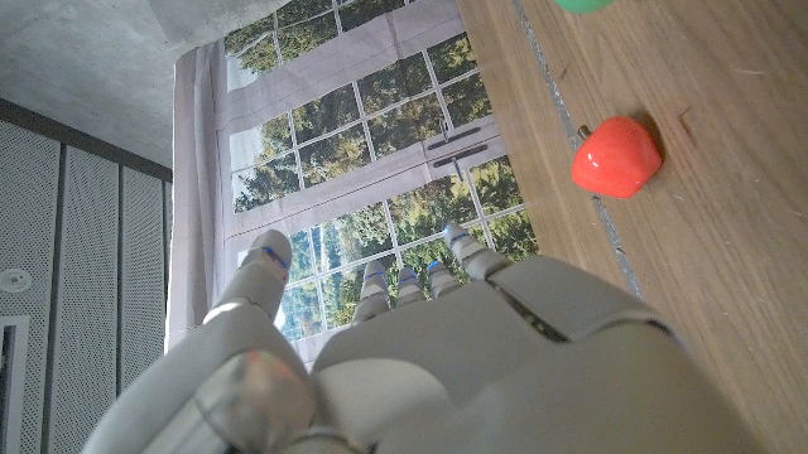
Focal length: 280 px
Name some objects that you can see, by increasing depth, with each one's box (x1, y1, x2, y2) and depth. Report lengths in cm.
red toy apple: [572, 116, 662, 198], 21.9 cm
printed window backdrop: [275, 156, 539, 340], 65.7 cm

